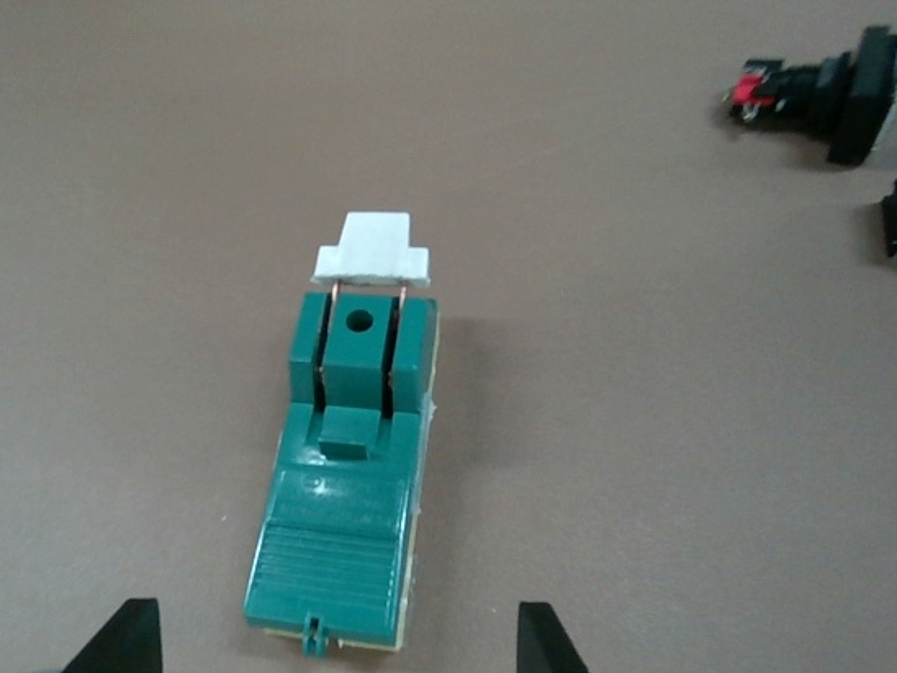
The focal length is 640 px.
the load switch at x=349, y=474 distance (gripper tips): 5 cm
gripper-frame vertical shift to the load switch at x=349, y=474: 4 cm up
